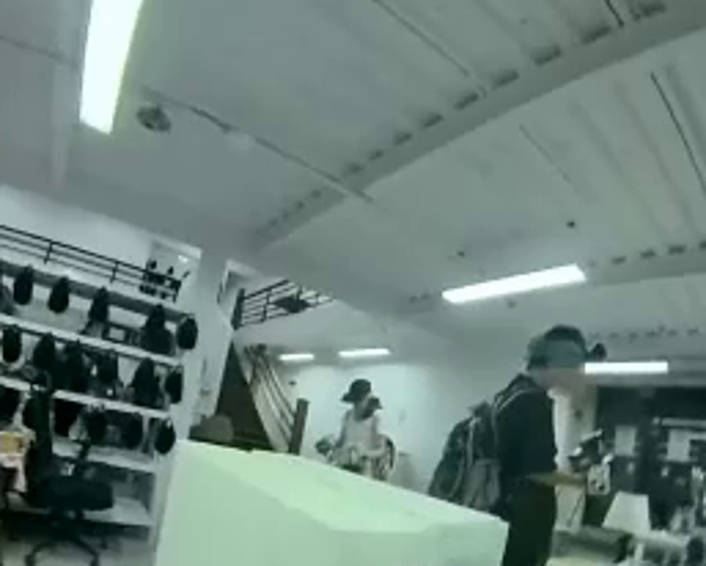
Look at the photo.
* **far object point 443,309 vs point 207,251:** point 443,309
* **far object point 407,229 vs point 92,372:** point 407,229
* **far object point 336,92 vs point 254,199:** point 254,199
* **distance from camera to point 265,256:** 13.6 feet
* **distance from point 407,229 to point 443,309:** 5.3 feet
